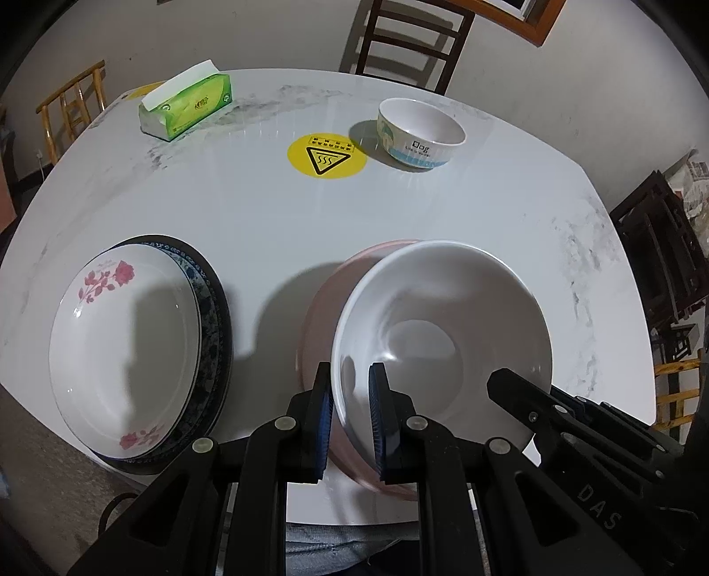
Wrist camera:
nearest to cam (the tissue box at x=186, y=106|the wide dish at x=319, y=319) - The wide dish.
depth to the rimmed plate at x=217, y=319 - 18.0 centimeters.
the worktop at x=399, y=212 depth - 27.9 centimeters.
